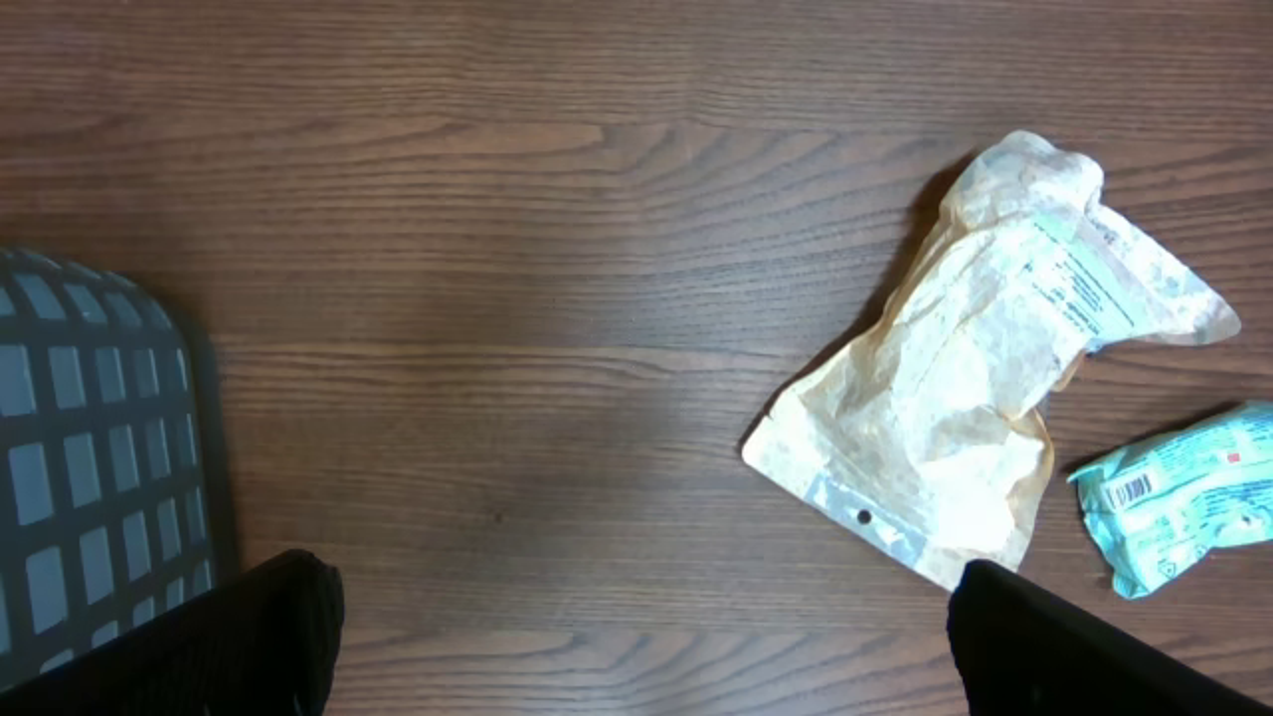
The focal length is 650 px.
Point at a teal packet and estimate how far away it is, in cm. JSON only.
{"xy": [1178, 490], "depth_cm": 34.4}
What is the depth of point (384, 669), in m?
0.36
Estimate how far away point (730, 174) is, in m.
0.36
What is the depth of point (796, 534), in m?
0.37
